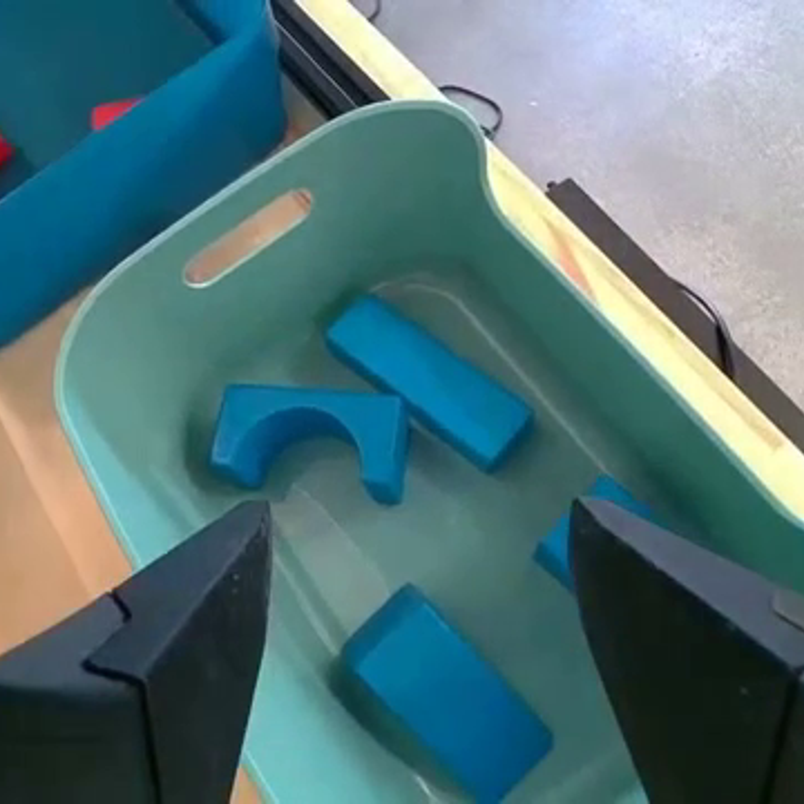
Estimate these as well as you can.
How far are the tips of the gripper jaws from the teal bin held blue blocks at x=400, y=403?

From the end effector fingertips to the teal bin held blue blocks at x=400, y=403 it is 133 mm.

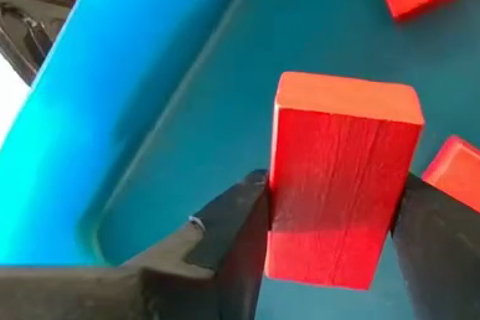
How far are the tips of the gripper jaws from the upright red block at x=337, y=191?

From the end effector fingertips to the upright red block at x=337, y=191 it is 16 mm.

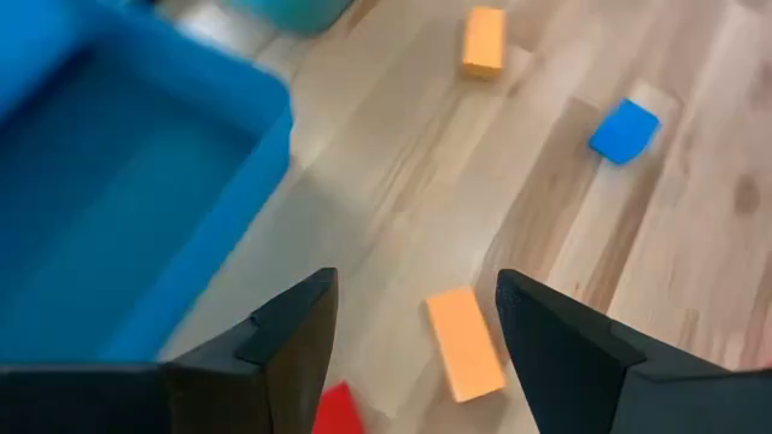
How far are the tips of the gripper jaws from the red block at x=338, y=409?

From the end effector fingertips to the red block at x=338, y=409 it is 145 mm.

